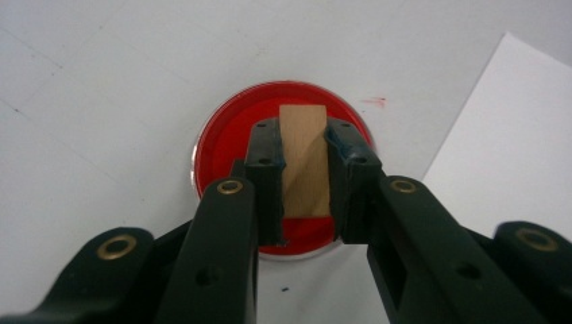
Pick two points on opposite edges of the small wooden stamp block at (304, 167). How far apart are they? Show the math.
Actual size ≈ 3.8 cm
Edge pixels: (302, 105), (306, 217)
Size in the image = √((306 - 302)² + (217 - 105)²) = 112 px
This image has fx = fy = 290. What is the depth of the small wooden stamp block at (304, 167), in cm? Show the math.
Distance from the camera = focal length × actual size / size in the image = 290 × 3.8 / 112 = 9.8 cm
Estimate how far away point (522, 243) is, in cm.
6.1
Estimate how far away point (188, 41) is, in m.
0.156
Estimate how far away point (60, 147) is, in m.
0.140
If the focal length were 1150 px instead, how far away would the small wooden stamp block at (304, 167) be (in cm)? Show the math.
Distance from the camera = focal length × actual size / size in the image = 1150 × 3.8 / 112 = 39.0 cm
